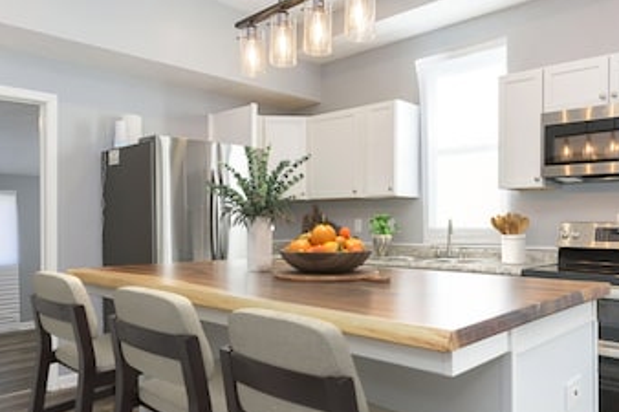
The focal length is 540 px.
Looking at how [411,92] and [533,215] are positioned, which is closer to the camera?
[533,215]

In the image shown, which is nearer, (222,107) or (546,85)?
(546,85)

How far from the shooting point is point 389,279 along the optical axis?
1931 mm

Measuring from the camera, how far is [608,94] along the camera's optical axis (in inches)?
119

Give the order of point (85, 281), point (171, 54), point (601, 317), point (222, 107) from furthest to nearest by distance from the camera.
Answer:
point (222, 107) → point (171, 54) → point (601, 317) → point (85, 281)

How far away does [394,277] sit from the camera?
6.63 feet

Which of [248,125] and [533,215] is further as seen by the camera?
[248,125]

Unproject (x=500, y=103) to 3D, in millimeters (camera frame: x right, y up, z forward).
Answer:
(1295, 689, 3539)

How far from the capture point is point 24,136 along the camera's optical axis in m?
5.87

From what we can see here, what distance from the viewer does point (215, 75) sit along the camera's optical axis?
14.1ft

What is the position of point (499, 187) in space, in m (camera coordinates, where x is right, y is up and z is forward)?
(1.34, 0.13, 3.69)

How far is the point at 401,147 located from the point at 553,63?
1268mm

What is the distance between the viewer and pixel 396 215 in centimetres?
462

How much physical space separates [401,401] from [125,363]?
2.65 ft

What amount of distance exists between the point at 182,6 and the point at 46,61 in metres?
1.03

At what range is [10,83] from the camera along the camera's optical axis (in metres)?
3.83

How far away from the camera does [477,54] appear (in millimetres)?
4073

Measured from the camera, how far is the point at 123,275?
2164 millimetres

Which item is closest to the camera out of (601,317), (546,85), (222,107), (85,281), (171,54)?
(85,281)

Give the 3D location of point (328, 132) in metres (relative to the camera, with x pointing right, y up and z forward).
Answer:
(0.18, 0.64, 4.74)

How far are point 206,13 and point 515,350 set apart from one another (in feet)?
12.3

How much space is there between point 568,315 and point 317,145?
11.5 feet

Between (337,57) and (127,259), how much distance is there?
261 centimetres
